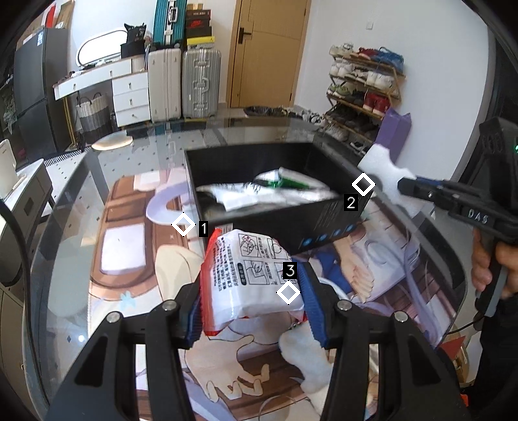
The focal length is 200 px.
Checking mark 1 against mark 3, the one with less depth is mark 3.
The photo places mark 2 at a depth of 196 mm.
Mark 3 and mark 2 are 159 mm apart.
